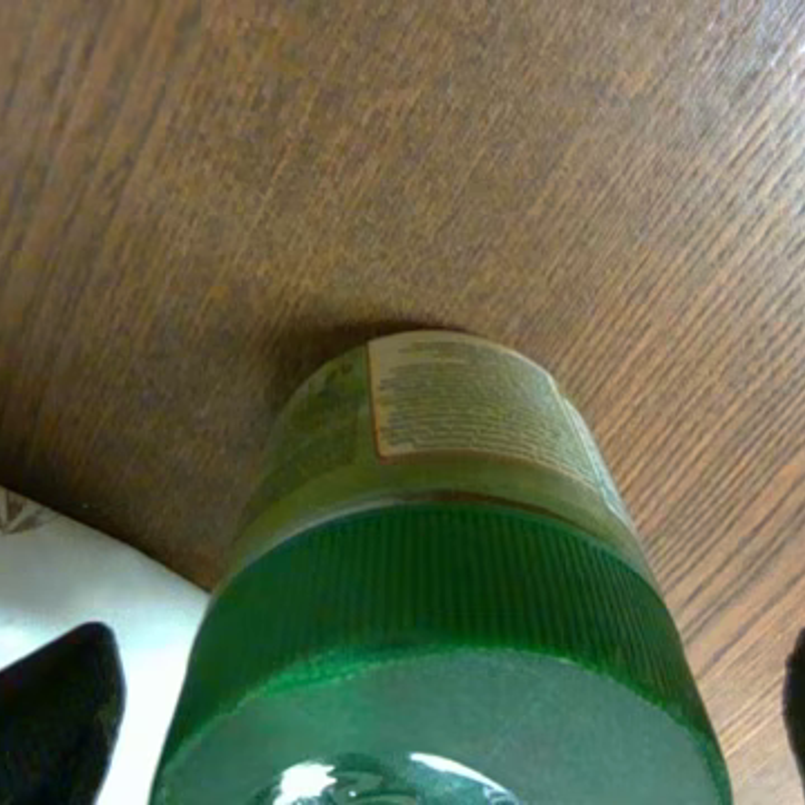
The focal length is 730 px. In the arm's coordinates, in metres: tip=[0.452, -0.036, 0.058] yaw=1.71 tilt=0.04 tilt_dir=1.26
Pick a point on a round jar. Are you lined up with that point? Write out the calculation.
Round jar: at (457, 414)
Where the gripper would land: (443, 666)
Gap right in the image ≈ 0.002 m
Gap up in the image ≈ 0.024 m
Image right, in the arm's axes = (cos(yaw), sin(yaw)) = (cos(1.71), sin(1.71)) = (-0.139, 0.990)
Image up, in the arm's axes = (-sin(yaw), cos(yaw)) = (-0.990, -0.139)
Move = gap right × image right + gap up × image up = 0.002 × (-0.139, 0.990) + 0.024 × (-0.990, -0.139) = (-0.024, -0.001) m
New position = tip + move = (0.452, -0.036) + (-0.024, -0.001) = (0.428, -0.037) m
Distance to move = √((-0.024)² + (-0.001)²) = 0.024 m
Lined up (within 0.02 m)? 0.024 ≥ 0.02, so no
